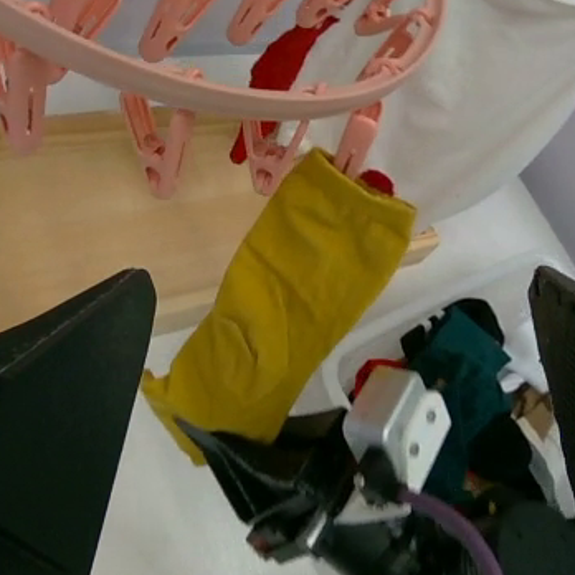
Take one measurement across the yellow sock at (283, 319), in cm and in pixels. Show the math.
True size ≈ 7.3 cm
Endpoints: (224, 277), (329, 352)
Size in pixels = √((329 - 224)² + (352 - 277)²) = 129 px
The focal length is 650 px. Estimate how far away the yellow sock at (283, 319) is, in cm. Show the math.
Distance = focal length × true size / size in pixels = 650 × 7.3 / 129 = 36.8 cm
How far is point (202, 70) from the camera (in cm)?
83.5
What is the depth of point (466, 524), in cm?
29.4
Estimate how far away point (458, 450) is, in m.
0.586
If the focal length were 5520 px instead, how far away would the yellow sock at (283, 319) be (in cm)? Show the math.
Distance = focal length × true size / size in pixels = 5520 × 7.3 / 129 = 312.4 cm
